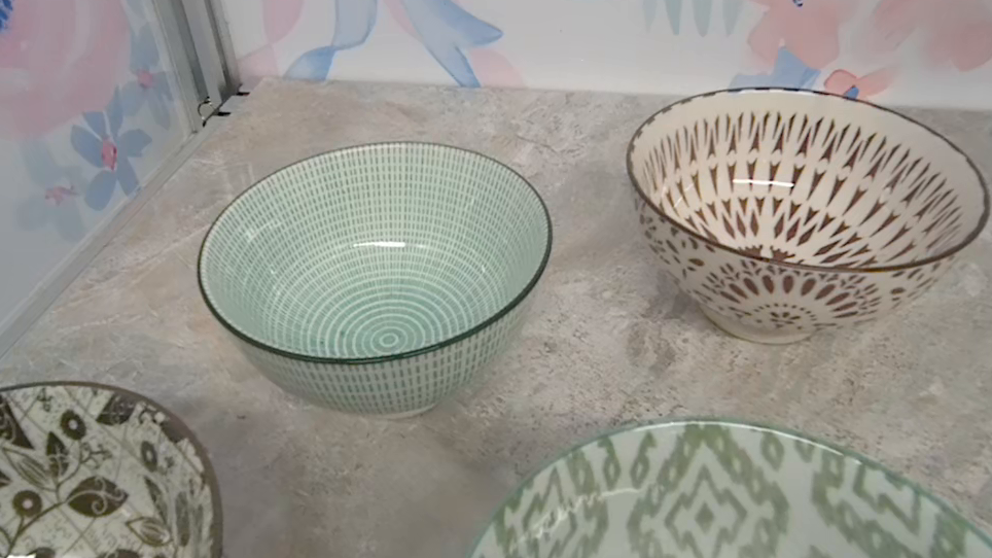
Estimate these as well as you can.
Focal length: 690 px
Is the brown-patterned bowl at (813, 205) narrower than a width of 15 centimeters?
yes
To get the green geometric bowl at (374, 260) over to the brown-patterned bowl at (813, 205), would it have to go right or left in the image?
right
